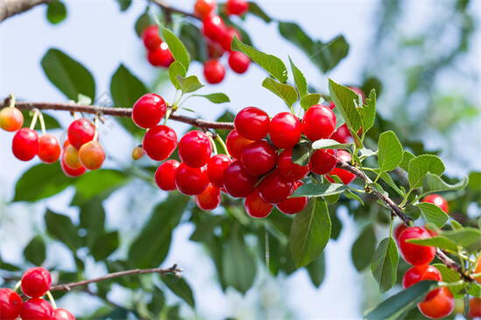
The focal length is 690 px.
Operator: open gripper how much for the ripe red cherry @ <414, 249>? Tell me briefly.
Robot: 1.6 centimeters wide.
Operator: gripper aperture needed for the green leaf @ <310, 232>? Tell me briefly.
Robot: Best guess: 1.9 centimeters.
Operator: Depth estimate for the green leaf @ <310, 232>, please. Tell me briefly.
Robot: Roughly 33.4 centimeters.
